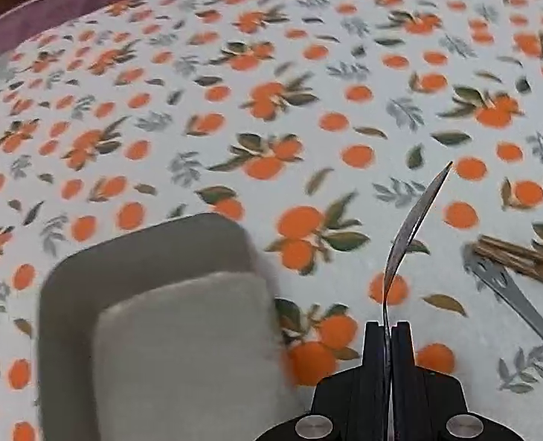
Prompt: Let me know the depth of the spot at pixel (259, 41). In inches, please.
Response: about 16.6in

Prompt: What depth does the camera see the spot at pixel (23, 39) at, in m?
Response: about 0.876m

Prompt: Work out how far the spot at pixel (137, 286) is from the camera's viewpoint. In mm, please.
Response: about 266mm

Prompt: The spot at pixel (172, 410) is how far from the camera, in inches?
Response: about 9.0in

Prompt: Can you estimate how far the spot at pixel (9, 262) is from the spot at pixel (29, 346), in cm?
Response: about 8.0cm

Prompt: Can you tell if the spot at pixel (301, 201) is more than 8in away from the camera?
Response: yes

